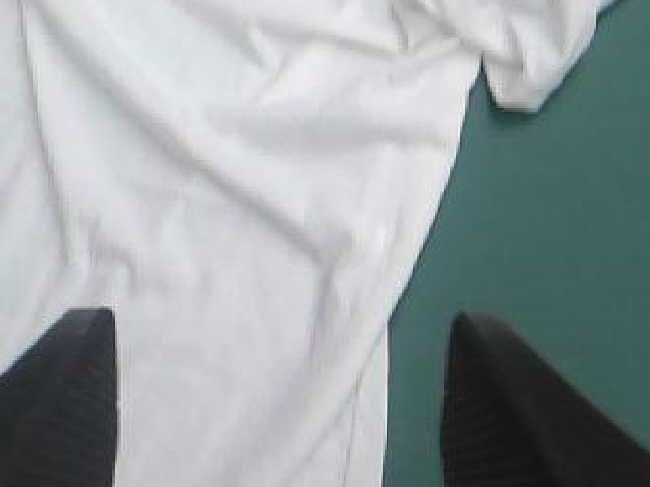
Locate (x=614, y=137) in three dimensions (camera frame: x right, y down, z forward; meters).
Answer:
(0.143, -0.053, 0.478)

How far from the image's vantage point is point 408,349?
445 millimetres

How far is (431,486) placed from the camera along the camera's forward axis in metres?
0.43

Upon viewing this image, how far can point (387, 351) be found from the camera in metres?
0.44

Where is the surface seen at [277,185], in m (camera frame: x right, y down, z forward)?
(-0.023, -0.028, 0.464)

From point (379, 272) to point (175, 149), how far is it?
0.394 feet

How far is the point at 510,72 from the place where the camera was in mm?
474

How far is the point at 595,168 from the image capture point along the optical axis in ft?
1.55

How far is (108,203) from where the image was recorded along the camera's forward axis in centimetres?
46.7

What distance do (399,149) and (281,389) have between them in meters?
0.13

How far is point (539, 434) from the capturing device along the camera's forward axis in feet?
0.30

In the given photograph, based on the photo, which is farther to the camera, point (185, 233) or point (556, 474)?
point (185, 233)

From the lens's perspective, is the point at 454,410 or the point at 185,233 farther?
the point at 185,233

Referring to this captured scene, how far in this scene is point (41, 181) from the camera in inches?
18.65

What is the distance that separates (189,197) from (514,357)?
1.218 feet

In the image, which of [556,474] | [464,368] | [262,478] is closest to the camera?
[556,474]

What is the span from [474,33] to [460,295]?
0.434 feet

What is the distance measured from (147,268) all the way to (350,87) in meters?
0.14

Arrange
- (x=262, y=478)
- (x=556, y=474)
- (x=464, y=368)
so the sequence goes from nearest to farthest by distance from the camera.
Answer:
(x=556, y=474) < (x=464, y=368) < (x=262, y=478)

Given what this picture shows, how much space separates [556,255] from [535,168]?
4.5 cm

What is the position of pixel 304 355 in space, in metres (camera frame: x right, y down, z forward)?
(-0.009, 0.050, 0.442)

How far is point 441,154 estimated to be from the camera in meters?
0.47
